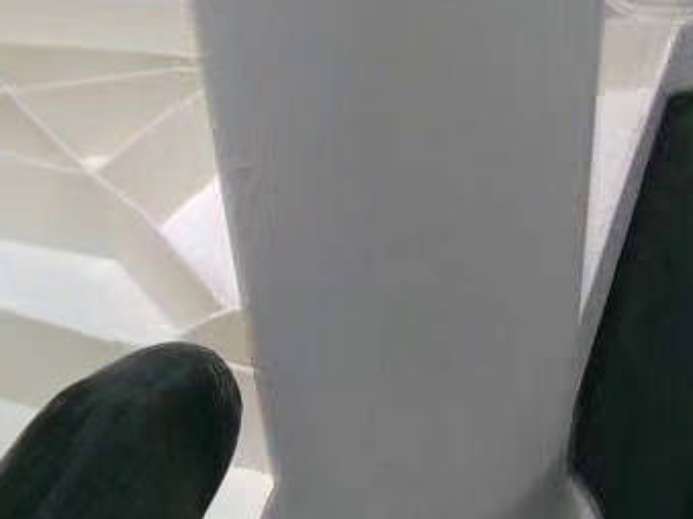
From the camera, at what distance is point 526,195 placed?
0.076m

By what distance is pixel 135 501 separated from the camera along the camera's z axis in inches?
2.77

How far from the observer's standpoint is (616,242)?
10.44 inches

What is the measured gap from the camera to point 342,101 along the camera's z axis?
6.9 cm

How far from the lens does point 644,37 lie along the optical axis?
1.117ft

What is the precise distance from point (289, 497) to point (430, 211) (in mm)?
42

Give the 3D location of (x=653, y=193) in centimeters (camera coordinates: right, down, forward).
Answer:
(11.6, -2.5, 30.3)

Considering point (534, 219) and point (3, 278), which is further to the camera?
point (3, 278)

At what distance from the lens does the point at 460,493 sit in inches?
3.37

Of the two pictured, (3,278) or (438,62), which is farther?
(3,278)

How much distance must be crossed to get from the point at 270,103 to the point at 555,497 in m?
0.056

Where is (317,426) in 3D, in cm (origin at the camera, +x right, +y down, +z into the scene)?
(-0.3, 1.8, 8.7)

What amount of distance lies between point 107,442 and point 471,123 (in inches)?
1.62

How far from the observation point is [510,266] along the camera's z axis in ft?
0.256

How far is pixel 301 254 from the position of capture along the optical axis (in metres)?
0.079

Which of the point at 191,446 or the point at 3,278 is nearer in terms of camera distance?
the point at 191,446

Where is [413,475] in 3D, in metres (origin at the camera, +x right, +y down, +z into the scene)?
(0.007, 0.022, 0.084)

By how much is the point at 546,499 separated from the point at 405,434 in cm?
2.2

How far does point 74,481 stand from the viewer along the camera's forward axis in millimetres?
66
